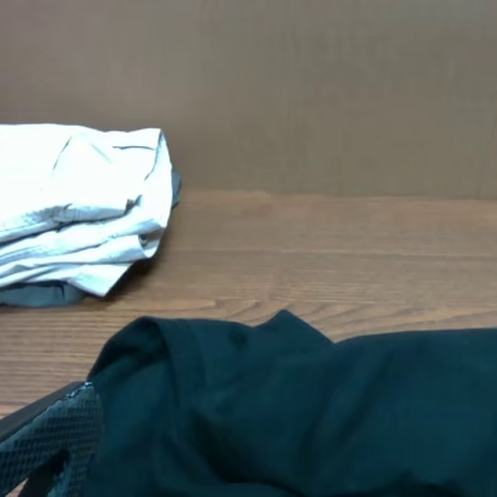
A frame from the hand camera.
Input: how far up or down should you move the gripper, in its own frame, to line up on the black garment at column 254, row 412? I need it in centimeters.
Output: It's 11.0 cm down in the gripper's frame.
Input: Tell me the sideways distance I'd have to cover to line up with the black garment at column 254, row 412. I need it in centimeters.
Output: That's 3.2 cm to the left.
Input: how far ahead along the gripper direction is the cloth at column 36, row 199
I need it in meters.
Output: Roughly 0.297 m ahead of the tips.
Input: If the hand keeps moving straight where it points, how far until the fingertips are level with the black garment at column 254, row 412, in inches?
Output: Something like 4.1 in.
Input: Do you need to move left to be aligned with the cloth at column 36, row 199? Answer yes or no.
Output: yes
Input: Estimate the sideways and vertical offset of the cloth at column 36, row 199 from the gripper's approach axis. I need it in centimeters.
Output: It's 24.5 cm to the left and 5.9 cm down in the gripper's frame.
